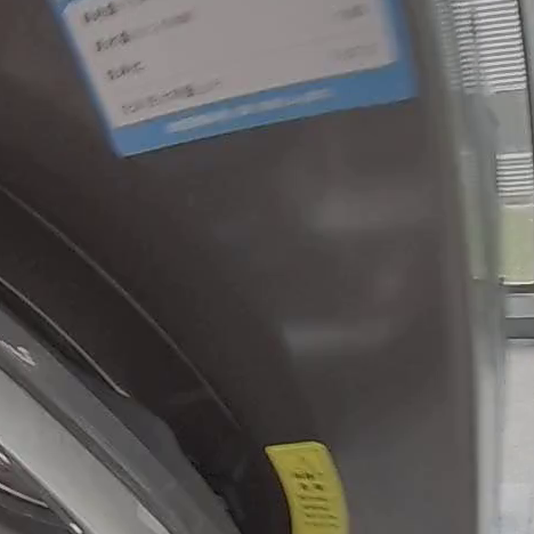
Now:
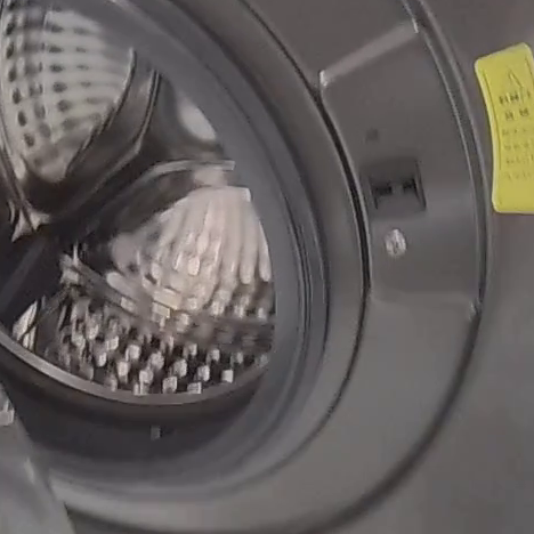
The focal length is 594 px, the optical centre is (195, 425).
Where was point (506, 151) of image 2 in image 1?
[303, 508]
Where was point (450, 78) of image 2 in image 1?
[247, 438]
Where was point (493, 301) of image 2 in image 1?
out of view
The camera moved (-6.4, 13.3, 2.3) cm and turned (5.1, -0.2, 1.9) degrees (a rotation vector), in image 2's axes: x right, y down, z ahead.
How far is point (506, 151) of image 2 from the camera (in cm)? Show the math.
Match in image 1: (303, 508)
Lens distortion: too large to triangulate
Depth by eye ≈ 17.2 cm
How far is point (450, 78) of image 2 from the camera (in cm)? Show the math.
Match in image 1: (247, 438)
Lens distortion: too large to triangulate
Depth by eye ≈ 16.6 cm
